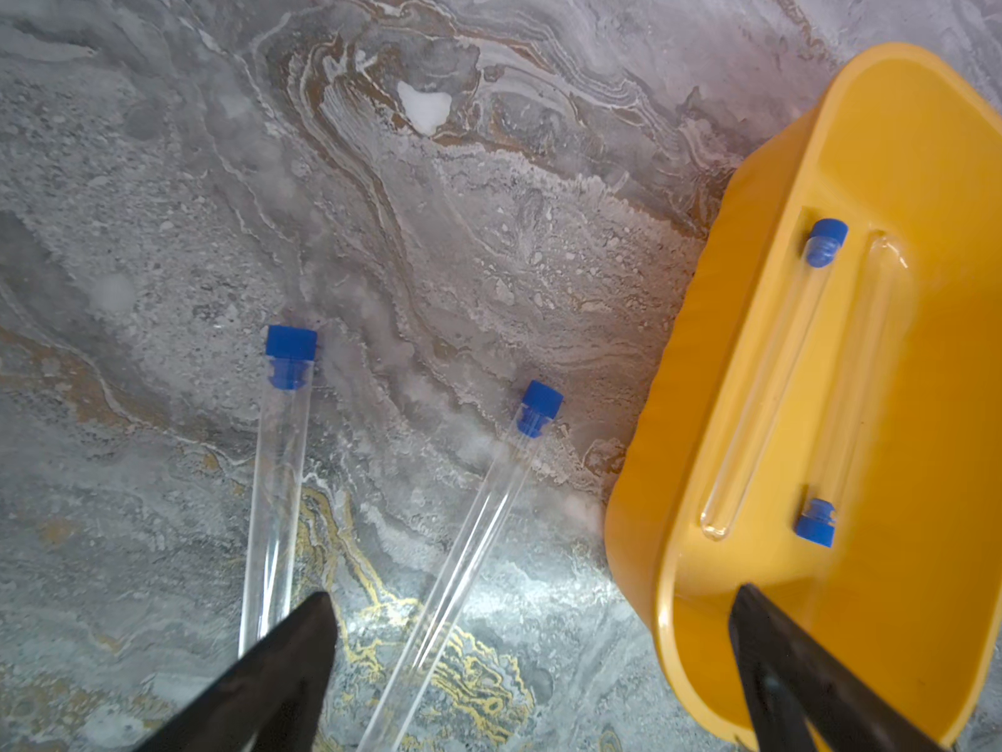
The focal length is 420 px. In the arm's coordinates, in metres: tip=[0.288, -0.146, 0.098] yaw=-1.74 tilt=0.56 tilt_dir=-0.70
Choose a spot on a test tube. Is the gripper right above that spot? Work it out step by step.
Test tube: at (291, 343)
Spot straight below the gripper: (473, 501)
Gap right in the image ≈ -0.065 m
Gap up in the image ≈ 0.060 m
Image right, in the arm's axes = (cos(yaw), sin(yaw)) = (cos(-1.74), sin(-1.74)) = (-0.168, -0.986)
Image up, in the arm's axes = (-sin(yaw), cos(yaw)) = (0.986, -0.168)
Move = gap right × image right + gap up × image up = -0.065 × (-0.168, -0.986) + 0.060 × (0.986, -0.168) = (0.070, 0.054) m
Target = tip + move = (0.288, -0.146) + (0.070, 0.054) = (0.358, -0.092) m
Distance to move = √(0.070² + 0.054²) = 0.088 m
Lined up (within 0.02 m)? 0.088 ≥ 0.02, so no
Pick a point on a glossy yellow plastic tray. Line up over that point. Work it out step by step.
Glossy yellow plastic tray: at (900, 158)
Spot straight below the gripper: (473, 501)
Gap right in the image ≈ 0.193 m
Gap up in the image ≈ 0.142 m
Image right, in the arm's axes = (cos(yaw), sin(yaw)) = (cos(-1.74), sin(-1.74)) = (-0.168, -0.986)
Image up, in the arm's axes = (-sin(yaw), cos(yaw)) = (0.986, -0.168)
Move = gap right × image right + gap up × image up = 0.193 × (-0.168, -0.986) + 0.142 × (0.986, -0.168) = (0.108, -0.214) m
Target = tip + move = (0.288, -0.146) + (0.108, -0.214) = (0.396, -0.360) m
Distance to move = √(0.108² + (-0.214)²) = 0.240 m
Lined up before the move (within 0.02 m)? 0.240 ≥ 0.02, so no
